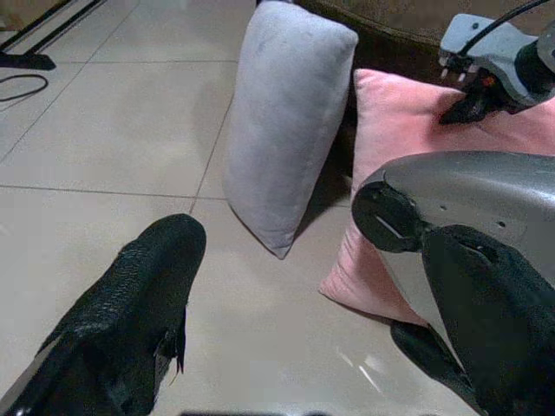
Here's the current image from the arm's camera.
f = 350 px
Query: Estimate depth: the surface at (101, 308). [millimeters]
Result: 61 millimeters.
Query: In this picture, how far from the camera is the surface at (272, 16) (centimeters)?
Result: 54.9 centimeters.
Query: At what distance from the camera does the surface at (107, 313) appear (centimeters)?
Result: 6.0 centimeters.
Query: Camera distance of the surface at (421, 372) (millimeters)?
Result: 568 millimeters.
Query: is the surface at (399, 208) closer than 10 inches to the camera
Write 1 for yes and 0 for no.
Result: 0
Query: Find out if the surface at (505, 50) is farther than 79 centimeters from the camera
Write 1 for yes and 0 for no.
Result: 0
